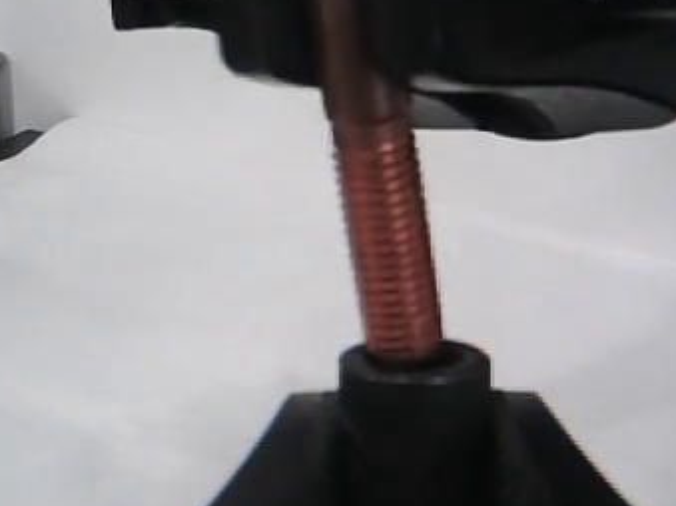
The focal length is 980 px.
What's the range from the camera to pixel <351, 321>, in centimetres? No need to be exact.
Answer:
approximately 64 cm
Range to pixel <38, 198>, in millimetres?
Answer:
approximately 757 mm
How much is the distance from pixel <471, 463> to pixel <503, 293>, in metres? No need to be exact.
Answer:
approximately 0.59 m
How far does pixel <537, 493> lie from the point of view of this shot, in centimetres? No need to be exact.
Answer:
approximately 9 cm
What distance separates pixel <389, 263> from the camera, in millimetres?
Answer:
approximately 106 mm
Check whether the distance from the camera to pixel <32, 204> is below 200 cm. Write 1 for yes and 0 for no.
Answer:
1
